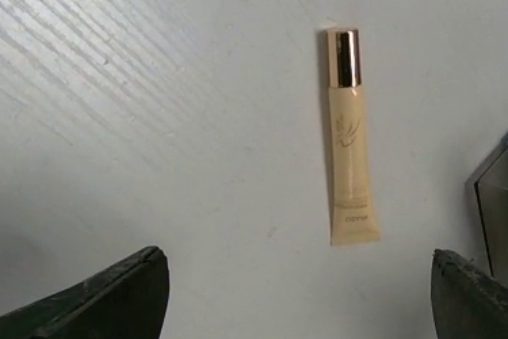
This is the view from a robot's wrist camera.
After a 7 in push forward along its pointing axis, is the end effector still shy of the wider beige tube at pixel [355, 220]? no
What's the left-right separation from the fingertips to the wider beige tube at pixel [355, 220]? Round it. 1 in right
